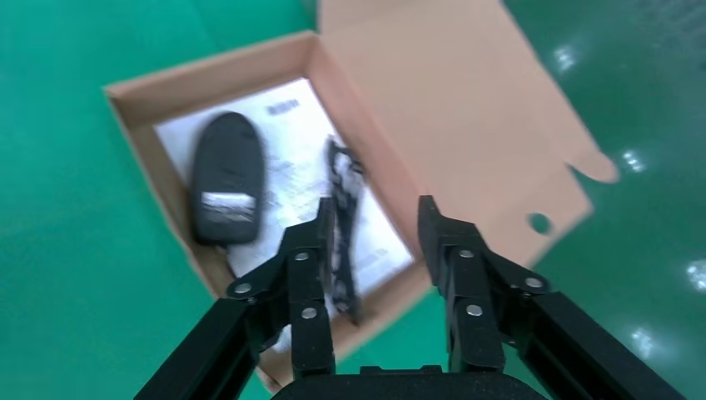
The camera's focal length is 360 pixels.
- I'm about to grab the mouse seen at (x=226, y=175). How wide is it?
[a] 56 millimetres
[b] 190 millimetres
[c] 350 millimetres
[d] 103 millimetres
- [a]
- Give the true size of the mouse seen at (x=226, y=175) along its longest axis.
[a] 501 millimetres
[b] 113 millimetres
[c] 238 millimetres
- [b]
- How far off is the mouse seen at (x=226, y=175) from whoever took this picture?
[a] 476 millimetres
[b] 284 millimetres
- [b]
